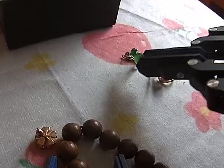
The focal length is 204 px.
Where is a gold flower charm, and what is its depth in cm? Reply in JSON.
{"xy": [46, 137], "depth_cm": 13.4}
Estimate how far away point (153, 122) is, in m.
0.155
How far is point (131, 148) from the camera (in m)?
0.130
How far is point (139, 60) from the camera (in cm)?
15.6
